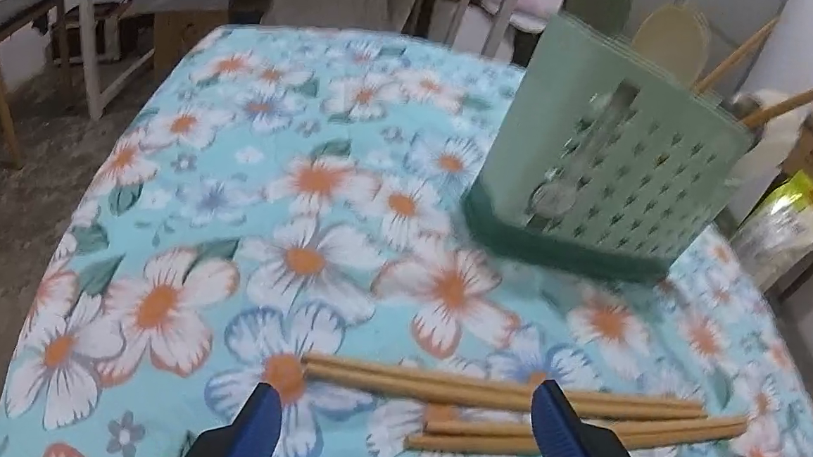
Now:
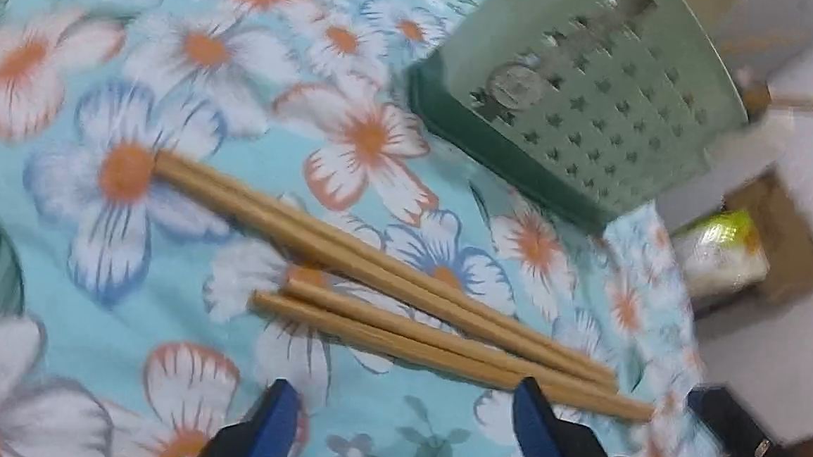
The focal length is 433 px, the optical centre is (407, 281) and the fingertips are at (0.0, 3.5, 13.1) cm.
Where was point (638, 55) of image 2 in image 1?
[642, 135]
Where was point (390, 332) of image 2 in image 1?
[508, 436]
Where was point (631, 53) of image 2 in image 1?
[635, 136]
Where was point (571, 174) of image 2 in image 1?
[621, 246]
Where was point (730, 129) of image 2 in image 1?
[742, 154]
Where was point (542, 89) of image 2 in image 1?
[574, 193]
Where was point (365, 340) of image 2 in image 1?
[492, 447]
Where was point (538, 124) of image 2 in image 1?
[580, 221]
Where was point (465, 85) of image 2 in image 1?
[512, 211]
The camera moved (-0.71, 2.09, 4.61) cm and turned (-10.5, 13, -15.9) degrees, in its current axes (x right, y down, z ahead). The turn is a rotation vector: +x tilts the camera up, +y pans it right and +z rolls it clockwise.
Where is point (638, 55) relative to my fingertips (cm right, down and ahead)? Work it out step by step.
Same point in image 1: (642, 135)
Lens distortion: too large to triangulate
Depth by eye: about 15.8 cm
Right of the camera: about 10.5 cm
Down from the camera: about -10.3 cm
Offset = (right, down, depth) - fingertips = (10.5, -10.3, 15.8) - (0.0, 3.5, 13.1) = (10.5, -13.8, 2.7) cm
Would the fingertips close on that exact spot? no
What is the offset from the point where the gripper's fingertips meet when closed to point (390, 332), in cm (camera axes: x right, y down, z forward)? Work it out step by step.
Same point in image 1: (508, 436)
Lens distortion: too large to triangulate
Depth by eye: about 13.9 cm
Right of the camera = (x - centre x) * depth / focal length = (390 - 407) * 13.9 / 433 = -0.5 cm
Down from the camera = (y - centre y) * depth / focal length = (332 - 281) * 13.9 / 433 = 1.6 cm
Offset = (right, down, depth) - fingertips = (-0.5, 1.6, 13.9) - (0.0, 3.5, 13.1) = (-0.5, -1.9, 0.8) cm
Would the fingertips close on that exact spot? maybe
